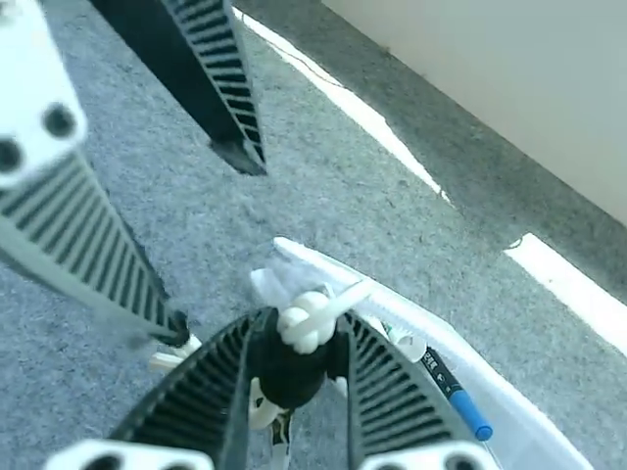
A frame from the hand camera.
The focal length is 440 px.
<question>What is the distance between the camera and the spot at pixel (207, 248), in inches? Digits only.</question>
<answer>12.7</answer>
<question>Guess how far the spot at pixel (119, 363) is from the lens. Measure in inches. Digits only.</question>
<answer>10.4</answer>
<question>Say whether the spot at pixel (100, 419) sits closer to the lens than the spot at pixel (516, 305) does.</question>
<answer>Yes.</answer>
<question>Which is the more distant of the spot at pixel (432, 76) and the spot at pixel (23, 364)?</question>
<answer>spot at pixel (432, 76)</answer>
